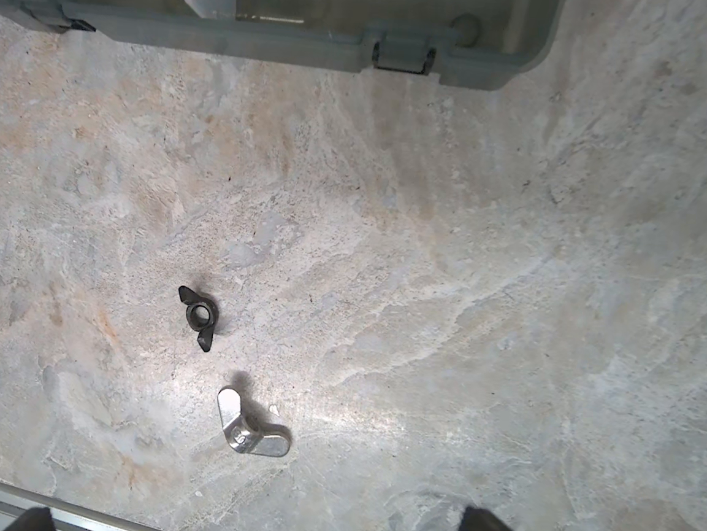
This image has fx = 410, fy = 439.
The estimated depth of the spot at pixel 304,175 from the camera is 24.2 cm.
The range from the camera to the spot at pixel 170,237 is 24.8 cm.
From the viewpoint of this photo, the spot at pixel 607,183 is 23.6 cm away.
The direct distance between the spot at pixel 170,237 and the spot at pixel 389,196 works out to 13.6 cm.
